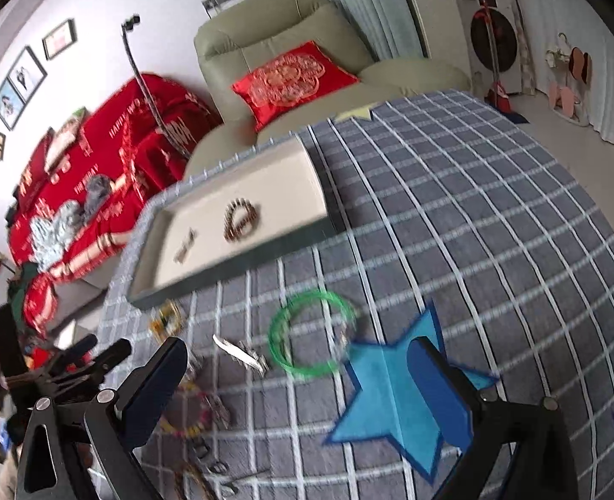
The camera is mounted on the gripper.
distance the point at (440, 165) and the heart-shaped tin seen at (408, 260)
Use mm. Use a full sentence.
I don't see a heart-shaped tin.
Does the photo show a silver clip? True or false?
true
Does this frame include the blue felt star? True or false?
true
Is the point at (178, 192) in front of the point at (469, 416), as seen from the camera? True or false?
false
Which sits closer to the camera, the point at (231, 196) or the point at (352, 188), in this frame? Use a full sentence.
Between the point at (231, 196) and the point at (352, 188), the one more in the foreground is the point at (352, 188).
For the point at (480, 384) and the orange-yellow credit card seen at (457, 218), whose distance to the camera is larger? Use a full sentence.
I can't see the orange-yellow credit card here.
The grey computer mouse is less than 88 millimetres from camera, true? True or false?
No grey computer mouse in view, so I can't say.
